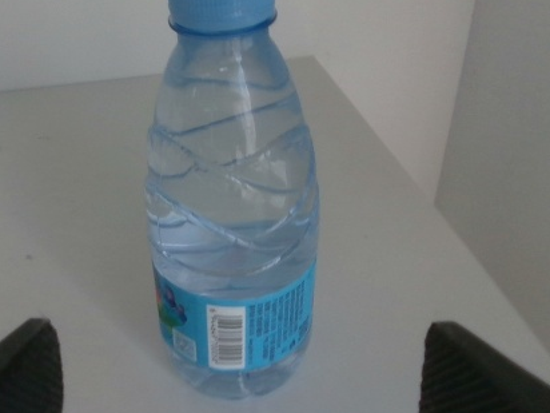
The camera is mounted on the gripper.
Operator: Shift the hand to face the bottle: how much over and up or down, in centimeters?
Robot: 0.1 centimeters left; 0.7 centimeters up
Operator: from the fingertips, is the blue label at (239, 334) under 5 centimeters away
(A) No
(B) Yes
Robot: A
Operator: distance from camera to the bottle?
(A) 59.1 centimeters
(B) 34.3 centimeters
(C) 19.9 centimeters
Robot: C
